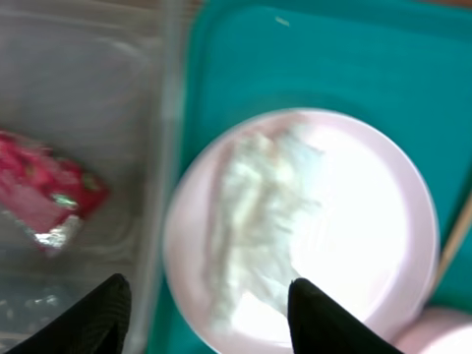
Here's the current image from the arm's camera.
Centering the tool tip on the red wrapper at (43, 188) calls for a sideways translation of 10.3 cm to the left.
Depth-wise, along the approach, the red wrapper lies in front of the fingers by 10.2 cm.
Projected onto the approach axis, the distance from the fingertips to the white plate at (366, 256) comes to 11.8 cm.
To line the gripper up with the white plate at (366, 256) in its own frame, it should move 11.7 cm to the right and 8.5 cm down.
